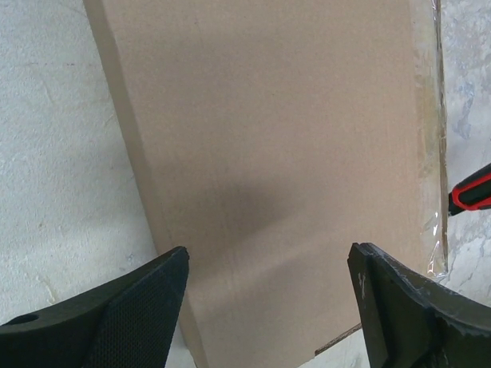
the box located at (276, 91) forward separation from fingertips along the gripper's pointing direction = 2.3 inches
